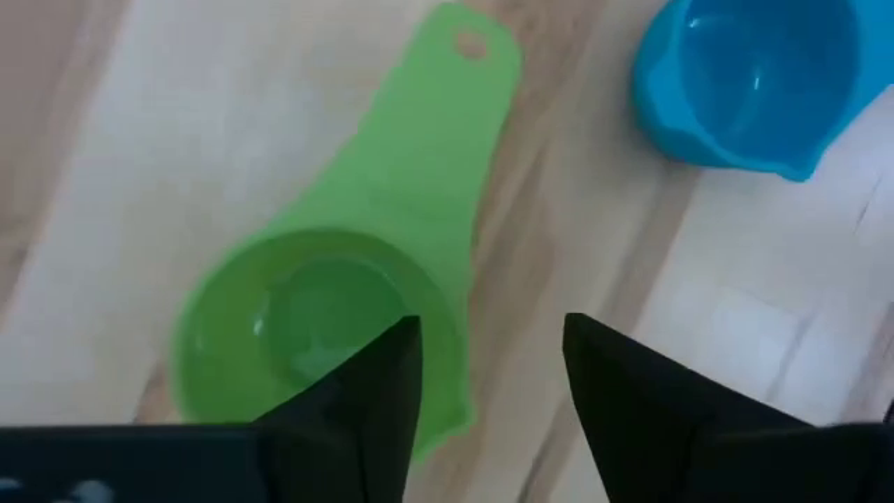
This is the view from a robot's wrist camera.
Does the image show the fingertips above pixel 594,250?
No.
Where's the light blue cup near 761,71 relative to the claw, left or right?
Right, that's it.
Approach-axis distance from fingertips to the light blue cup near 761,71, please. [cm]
Roughly 7.3 centimetres ahead of the tips.
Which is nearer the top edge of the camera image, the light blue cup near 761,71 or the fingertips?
The light blue cup near 761,71 is nearer the top of the camera image than the fingertips.
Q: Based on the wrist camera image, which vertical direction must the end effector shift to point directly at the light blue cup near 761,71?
Up, as the camera sees it.
